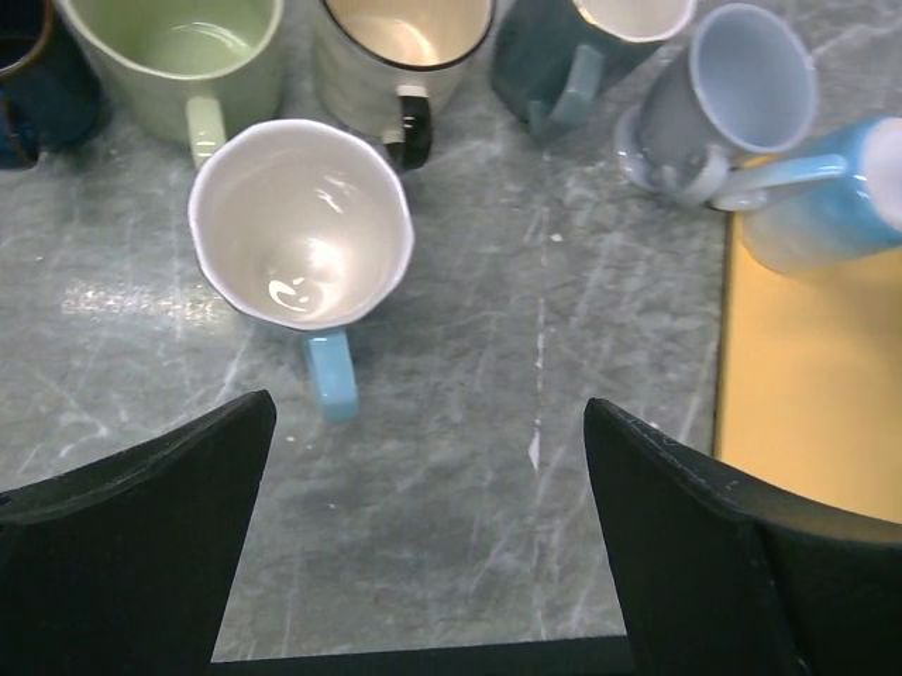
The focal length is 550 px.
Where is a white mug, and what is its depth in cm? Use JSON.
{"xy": [300, 226], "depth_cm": 27.8}
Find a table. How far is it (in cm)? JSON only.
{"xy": [479, 535], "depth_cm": 33.1}
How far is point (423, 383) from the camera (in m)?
0.330
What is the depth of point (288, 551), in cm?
30.1
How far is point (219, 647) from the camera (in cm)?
28.7
